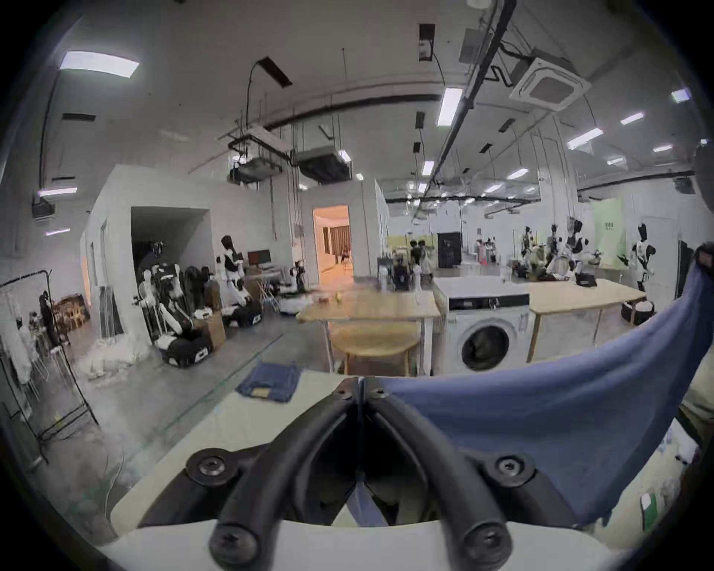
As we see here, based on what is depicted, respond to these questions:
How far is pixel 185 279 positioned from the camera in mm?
3515

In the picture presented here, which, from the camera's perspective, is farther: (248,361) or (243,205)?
(243,205)

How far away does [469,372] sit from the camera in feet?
4.019

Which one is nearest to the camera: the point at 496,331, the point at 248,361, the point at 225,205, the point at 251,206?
the point at 496,331

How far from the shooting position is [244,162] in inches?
164.35

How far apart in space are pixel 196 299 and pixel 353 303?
3.764m

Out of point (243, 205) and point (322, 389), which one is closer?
point (322, 389)

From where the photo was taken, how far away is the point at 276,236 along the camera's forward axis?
5.702 meters

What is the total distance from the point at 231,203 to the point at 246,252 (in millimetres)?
1325

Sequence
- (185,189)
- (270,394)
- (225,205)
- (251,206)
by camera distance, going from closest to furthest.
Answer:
(270,394), (185,189), (225,205), (251,206)

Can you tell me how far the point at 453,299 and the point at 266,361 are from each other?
199.4 cm

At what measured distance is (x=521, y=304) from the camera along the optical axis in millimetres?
1073

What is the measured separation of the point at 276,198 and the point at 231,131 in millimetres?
2422

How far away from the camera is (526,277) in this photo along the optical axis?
4.862 metres

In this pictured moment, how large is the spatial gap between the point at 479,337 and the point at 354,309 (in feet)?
2.871

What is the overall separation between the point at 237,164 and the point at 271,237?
7.646 feet

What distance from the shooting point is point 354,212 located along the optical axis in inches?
235.86

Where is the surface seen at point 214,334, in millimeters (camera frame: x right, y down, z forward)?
(-1938, 647, 2397)

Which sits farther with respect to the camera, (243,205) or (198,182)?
(243,205)

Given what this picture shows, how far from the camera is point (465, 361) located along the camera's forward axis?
1252 millimetres

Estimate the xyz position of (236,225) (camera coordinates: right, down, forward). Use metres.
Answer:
(-2.989, -1.504, 4.568)

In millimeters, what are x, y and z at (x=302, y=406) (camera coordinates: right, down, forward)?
(-219, 480, 740)

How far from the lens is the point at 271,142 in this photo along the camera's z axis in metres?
3.298
